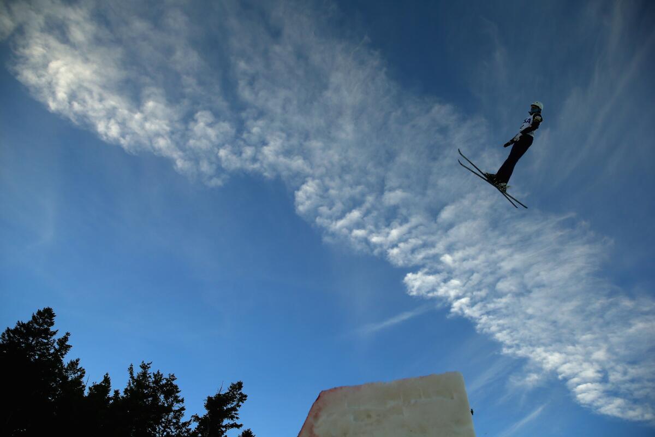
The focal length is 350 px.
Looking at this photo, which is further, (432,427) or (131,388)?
(131,388)

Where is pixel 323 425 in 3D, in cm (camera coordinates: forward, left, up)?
(451, 5, -263)

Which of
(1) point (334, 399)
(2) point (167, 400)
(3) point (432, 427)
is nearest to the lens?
(3) point (432, 427)

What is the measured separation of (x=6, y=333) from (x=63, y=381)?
20.2ft

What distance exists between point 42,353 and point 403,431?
37022 millimetres

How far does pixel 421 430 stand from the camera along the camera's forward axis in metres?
4.01

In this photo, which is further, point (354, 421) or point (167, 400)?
point (167, 400)

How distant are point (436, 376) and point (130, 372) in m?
34.2

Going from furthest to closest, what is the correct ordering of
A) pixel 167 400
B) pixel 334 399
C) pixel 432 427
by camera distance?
pixel 167 400 > pixel 334 399 > pixel 432 427

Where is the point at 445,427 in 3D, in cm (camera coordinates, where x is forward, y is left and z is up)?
(392, -131, -232)

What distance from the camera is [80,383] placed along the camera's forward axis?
2998 cm

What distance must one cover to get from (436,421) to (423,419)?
15 centimetres

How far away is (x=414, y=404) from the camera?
4219 mm

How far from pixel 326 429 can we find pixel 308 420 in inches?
11.7

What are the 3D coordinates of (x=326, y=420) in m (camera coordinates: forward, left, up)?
(4.54, 0.02, -2.60)

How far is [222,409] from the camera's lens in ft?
86.3

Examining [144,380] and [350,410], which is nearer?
[350,410]

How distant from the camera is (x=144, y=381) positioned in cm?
2905

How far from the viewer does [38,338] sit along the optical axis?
30281 millimetres

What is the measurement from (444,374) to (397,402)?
0.67 metres

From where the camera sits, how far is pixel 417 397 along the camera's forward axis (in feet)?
13.9

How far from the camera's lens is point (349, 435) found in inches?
170

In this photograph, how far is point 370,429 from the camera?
4.27m
